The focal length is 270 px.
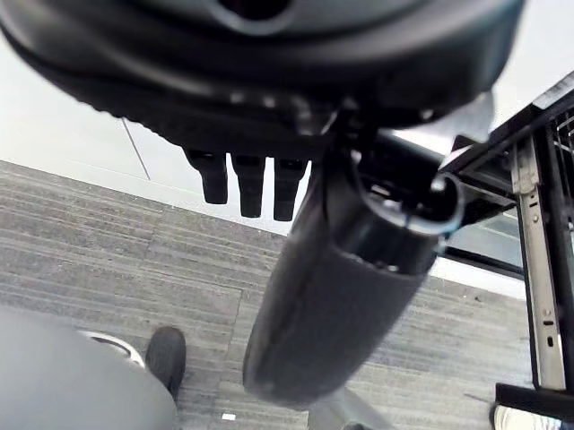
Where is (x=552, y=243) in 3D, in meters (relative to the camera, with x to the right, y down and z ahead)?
(0.255, 0.016, 0.273)

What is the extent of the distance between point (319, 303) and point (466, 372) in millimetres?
859

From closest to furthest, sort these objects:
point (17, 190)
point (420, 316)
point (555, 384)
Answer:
point (555, 384) < point (17, 190) < point (420, 316)

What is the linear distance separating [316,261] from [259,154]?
34 mm

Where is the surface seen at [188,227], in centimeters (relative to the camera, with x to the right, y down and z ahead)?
(-25.4, 0.0, 63.1)

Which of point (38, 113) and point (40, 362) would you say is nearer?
point (40, 362)

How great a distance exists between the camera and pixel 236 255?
64.1 cm

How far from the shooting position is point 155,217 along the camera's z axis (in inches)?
24.20

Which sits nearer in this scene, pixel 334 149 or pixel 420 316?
pixel 334 149

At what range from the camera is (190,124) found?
0.205ft

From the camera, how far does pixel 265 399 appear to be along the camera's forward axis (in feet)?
0.304

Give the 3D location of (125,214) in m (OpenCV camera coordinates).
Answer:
(-0.379, -0.027, 0.598)

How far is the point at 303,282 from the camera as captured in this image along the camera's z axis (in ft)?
0.207

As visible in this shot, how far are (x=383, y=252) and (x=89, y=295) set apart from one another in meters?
0.659

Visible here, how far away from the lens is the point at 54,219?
557 mm

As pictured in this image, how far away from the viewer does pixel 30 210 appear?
54.9cm

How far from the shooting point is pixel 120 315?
544mm

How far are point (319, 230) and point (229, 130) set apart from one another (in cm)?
3.2

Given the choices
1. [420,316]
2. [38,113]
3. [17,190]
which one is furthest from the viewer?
[420,316]

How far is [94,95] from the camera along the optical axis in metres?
0.064

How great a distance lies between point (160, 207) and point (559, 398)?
27.48 inches

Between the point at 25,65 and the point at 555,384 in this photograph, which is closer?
the point at 555,384

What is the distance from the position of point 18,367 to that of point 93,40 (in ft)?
0.496
